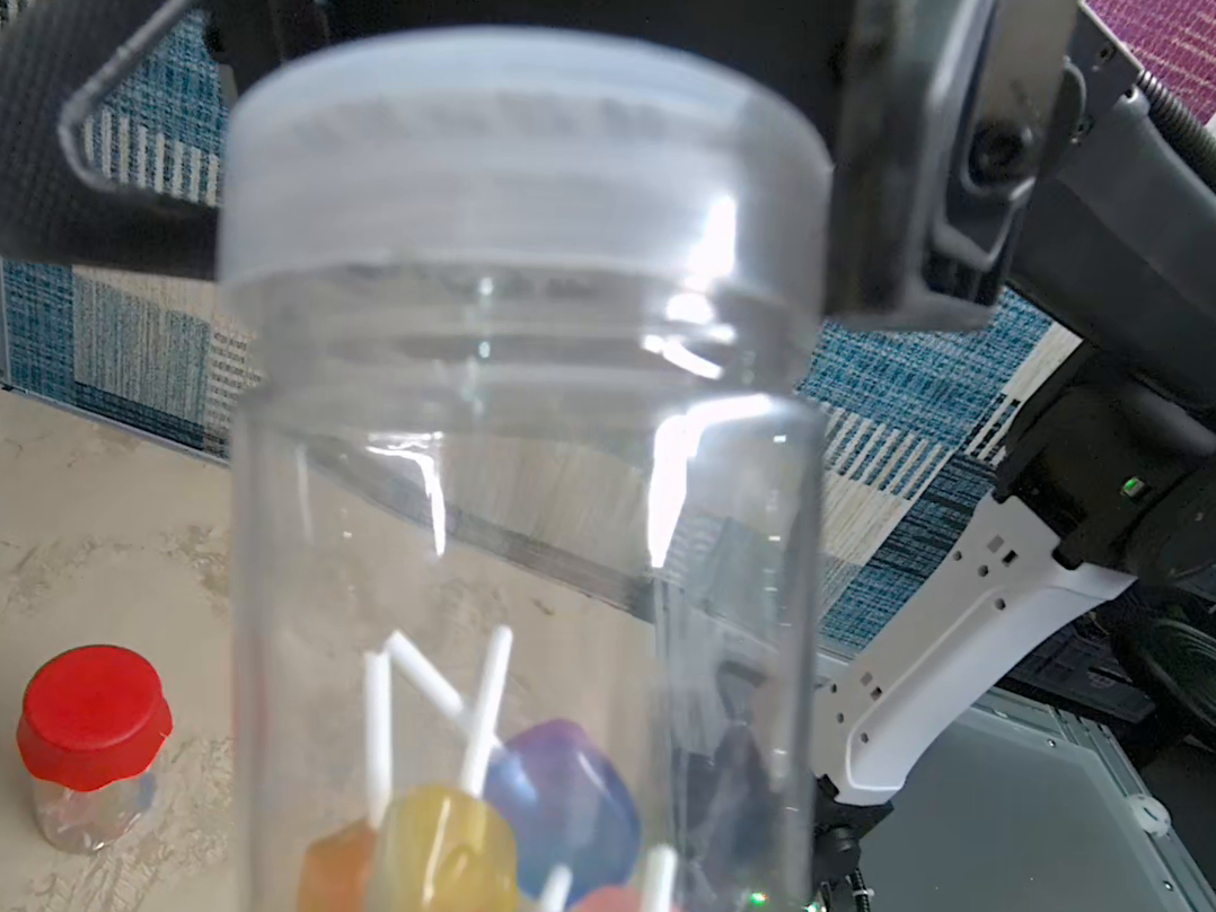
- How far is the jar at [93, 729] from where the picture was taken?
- about 15.2in
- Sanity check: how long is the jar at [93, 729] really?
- about 4.2in
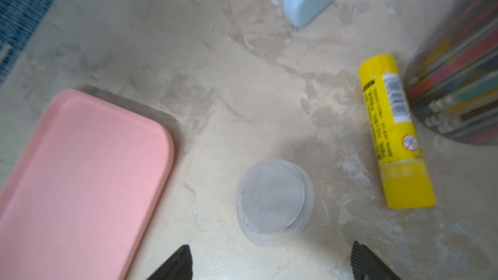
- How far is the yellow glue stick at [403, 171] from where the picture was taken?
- about 4.6in
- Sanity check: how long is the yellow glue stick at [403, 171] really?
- about 3.9in
